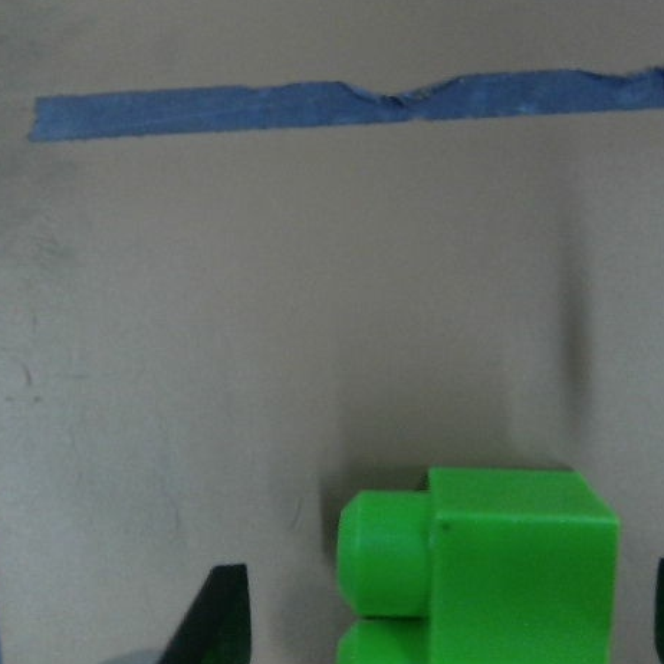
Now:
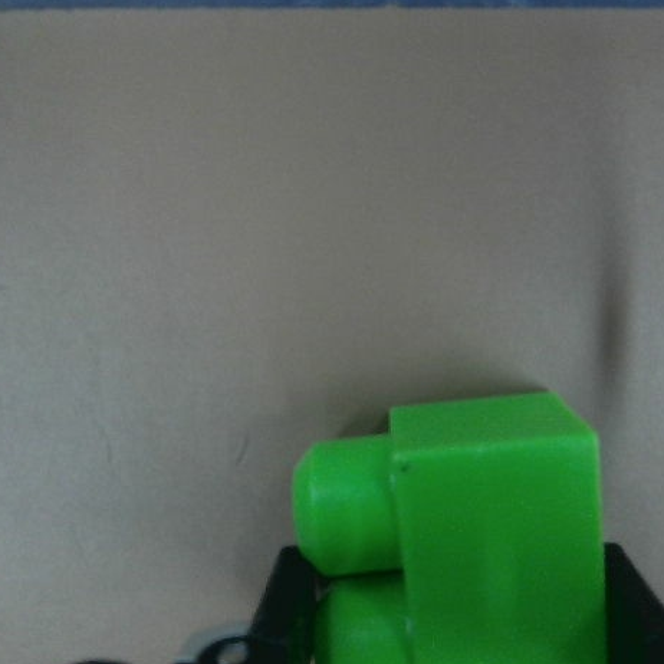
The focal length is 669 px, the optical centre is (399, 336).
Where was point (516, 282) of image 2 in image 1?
[538, 352]
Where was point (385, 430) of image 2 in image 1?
[426, 489]
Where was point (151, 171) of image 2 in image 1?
[212, 270]
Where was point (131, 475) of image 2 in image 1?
[197, 539]
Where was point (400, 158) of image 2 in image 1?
[429, 249]
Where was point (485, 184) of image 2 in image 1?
[505, 268]
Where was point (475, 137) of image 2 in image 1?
[494, 227]
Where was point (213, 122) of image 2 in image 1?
[265, 226]
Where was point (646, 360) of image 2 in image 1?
[660, 418]
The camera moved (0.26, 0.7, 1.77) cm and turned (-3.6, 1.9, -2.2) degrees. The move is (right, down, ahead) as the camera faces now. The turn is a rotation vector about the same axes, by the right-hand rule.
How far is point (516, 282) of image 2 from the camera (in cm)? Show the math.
Match in image 1: (538, 352)
Lens distortion: small
Without the rotation = (538, 352) rotated by (3.6, -1.9, 2.2) degrees = (515, 315)
Shift in y = 315 - 282 = 33 px
Pixels from centre = 315 - 336 = -21 px
Depth = (focal length · move down - pixels from centre · move ahead) / shift = (669 · 0.7 - (-21) · 1.77) / 33 = (468.3 - (-37.17)) / 33 = 505.47 / 33 = 15.3 cm
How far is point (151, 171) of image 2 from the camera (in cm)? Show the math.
Match in image 1: (212, 270)
Lens distortion: small
Without the rotation = (212, 270) rotated by (3.6, -1.9, 2.2) degrees = (190, 219)
Shift in y = 219 - 171 = 48 px
Pixels from centre = 219 - 336 = -117 px
Depth = (focal length · move down - pixels from centre · move ahead) / shift = (669 · 0.7 - (-117) · 1.77) / 48 = (468.3 - (-207.09)) / 48 = 675.39 / 48 = 14.1 cm
